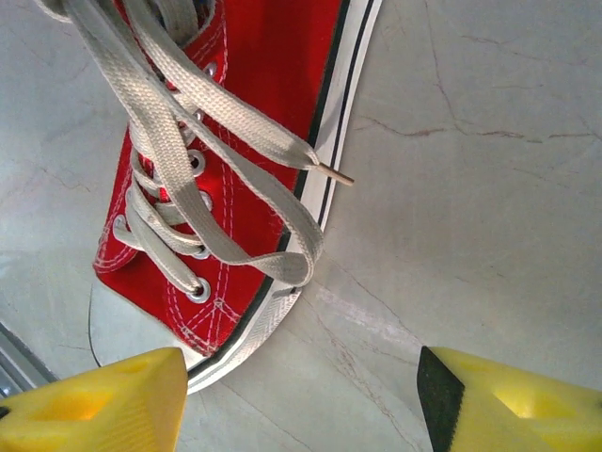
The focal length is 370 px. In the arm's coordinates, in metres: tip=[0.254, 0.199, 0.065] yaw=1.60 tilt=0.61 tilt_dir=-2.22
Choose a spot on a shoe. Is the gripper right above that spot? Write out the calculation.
Shoe: at (232, 115)
Where the gripper would land: (371, 305)
Offset right in the picture ≈ -0.017 m
Offset up in the picture ≈ 0.063 m
Picture right, in the arm's axes = (cos(yaw), sin(yaw)) = (cos(1.60), sin(1.60)) = (-0.029, 1.000)
Picture up, in the arm's axes = (-sin(yaw), cos(yaw)) = (-1.000, -0.029)
Move = offset right * picture right + offset up * picture up = -0.017 * (-0.029, 1.000) + 0.063 * (-1.000, -0.029) = (-0.063, -0.019) m
Goal = tip + move = (0.254, 0.199) + (-0.063, -0.019) = (0.191, 0.180) m
Distance to move = sqrt((-0.063)^2 + (-0.019)^2) = 0.066 m
Lined up (within 0.02 m)? 0.066 >= 0.02, so no
